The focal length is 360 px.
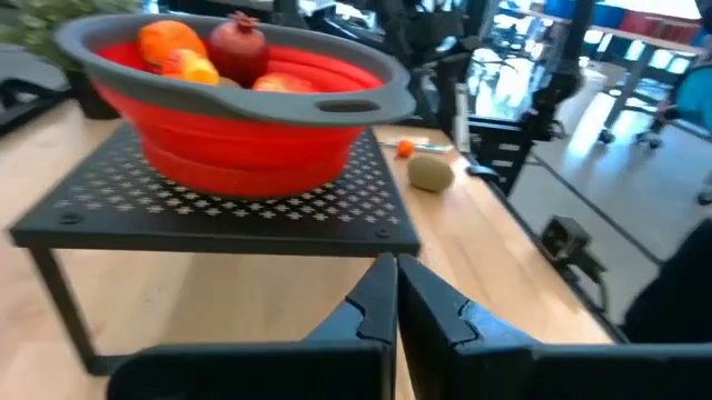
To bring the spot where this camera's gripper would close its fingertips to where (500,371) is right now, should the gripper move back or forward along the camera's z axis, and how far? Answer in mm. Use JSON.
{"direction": "back", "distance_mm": 67}

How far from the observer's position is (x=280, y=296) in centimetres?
35.2

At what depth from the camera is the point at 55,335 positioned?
0.929 feet

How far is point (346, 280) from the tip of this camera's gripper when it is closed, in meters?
0.28

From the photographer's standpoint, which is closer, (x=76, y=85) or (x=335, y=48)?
(x=335, y=48)

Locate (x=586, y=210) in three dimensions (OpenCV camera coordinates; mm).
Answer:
(1626, 50, 2549)

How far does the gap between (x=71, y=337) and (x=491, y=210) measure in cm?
51.0

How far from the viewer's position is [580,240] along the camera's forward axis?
0.42 m

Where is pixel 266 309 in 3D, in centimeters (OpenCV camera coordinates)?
(-8.6, 9.9, 33.5)

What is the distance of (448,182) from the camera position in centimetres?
55.5

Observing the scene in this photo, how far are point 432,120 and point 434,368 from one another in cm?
80.9

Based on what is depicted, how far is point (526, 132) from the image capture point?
0.86m

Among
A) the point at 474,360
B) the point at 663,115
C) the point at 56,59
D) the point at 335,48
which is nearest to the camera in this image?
the point at 474,360

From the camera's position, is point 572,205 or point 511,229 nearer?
point 511,229

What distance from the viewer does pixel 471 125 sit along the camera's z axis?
84.0cm

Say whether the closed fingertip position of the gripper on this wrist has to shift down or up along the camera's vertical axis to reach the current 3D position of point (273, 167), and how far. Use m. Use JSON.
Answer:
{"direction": "up", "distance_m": 0.039}

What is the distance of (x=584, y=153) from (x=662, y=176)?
671 millimetres

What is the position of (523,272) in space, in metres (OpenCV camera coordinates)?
(0.200, 0.084, 0.437)

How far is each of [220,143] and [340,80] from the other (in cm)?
15.4

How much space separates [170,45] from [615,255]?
2537 millimetres

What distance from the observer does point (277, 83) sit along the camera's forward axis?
0.25 meters

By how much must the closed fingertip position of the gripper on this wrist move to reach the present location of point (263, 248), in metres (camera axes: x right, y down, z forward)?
(-0.066, 0.007, 0.099)

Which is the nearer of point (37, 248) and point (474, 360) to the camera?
point (474, 360)

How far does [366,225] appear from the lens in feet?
0.76

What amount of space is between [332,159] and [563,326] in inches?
12.44

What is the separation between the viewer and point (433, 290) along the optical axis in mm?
79

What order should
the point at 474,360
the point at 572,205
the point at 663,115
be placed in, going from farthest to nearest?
the point at 663,115 → the point at 572,205 → the point at 474,360
